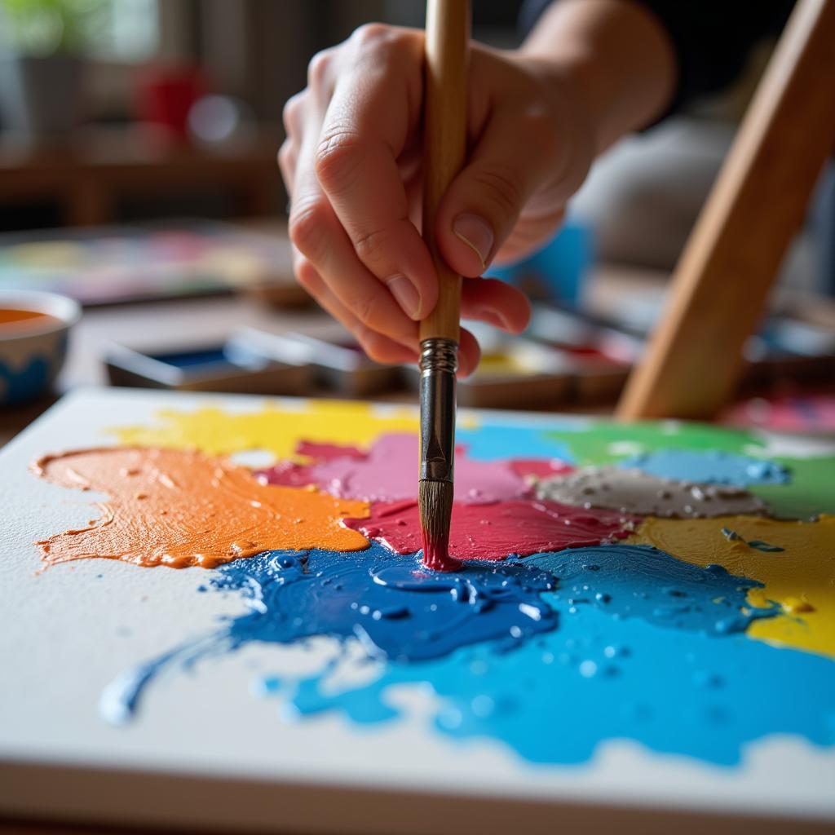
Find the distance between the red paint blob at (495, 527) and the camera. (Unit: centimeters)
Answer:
The camera is 46.2 cm from the red paint blob at (495, 527).
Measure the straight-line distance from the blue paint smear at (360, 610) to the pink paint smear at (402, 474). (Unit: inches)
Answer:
About 4.1 in, straight-line.
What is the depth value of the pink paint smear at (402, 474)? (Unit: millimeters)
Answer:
I'd say 503 mm.
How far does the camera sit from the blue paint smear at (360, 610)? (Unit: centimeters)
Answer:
Estimated at 40.5 cm.
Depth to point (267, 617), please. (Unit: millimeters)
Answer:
Roughly 400 mm.
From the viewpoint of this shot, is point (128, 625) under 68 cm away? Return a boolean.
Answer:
true
